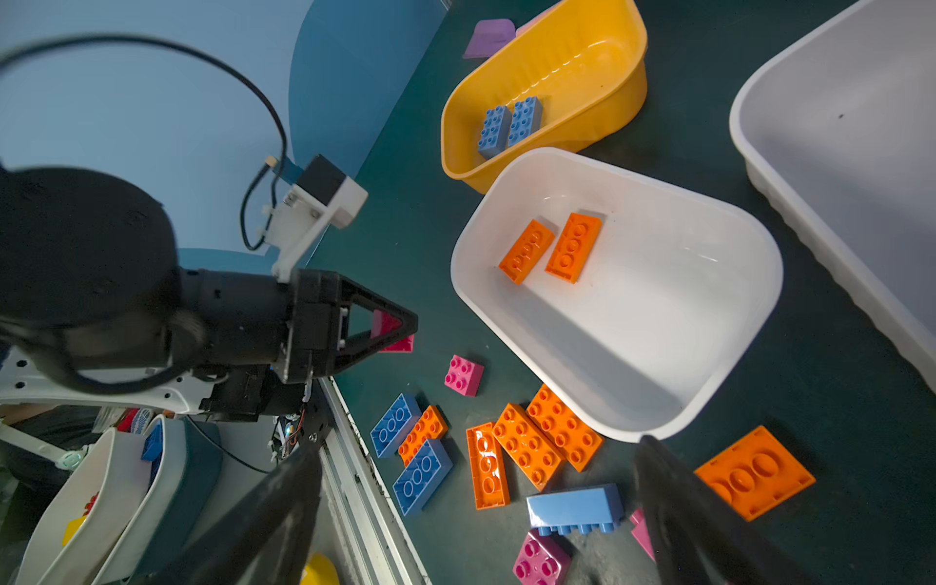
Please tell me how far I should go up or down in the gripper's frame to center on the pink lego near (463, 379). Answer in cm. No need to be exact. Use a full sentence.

The up/down move of the end effector in its own frame that lines it up with the pink lego near (463, 379) is 17 cm down.

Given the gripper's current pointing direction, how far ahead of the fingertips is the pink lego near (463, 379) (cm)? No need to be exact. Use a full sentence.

Measured along the approach axis, the fingertips are short of the pink lego near (463, 379) by 20 cm.

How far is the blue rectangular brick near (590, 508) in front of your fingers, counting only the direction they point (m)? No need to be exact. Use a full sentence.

The axial distance from the jaws to the blue rectangular brick near (590, 508) is 0.07 m.

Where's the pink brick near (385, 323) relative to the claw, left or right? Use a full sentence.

Relative to the end effector, the pink brick near (385, 323) falls on the left.

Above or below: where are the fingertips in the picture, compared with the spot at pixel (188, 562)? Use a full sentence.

In the picture, the fingertips are above the spot at pixel (188, 562).

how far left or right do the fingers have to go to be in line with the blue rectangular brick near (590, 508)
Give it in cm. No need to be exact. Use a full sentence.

The TCP must translate sideways to align with the blue rectangular brick near (590, 508), by 9 cm right.

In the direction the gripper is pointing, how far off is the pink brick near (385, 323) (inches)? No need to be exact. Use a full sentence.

Along where the gripper points, the separation between its tips and the pink brick near (385, 323) is 6 in.

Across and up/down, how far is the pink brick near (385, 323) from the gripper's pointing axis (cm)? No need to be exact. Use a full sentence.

To line the gripper up with the pink brick near (385, 323) in its own frame, it should move 6 cm left and 6 cm down.

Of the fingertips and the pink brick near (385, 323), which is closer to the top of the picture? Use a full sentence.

The pink brick near (385, 323) is nearer the top of the picture than the fingertips.

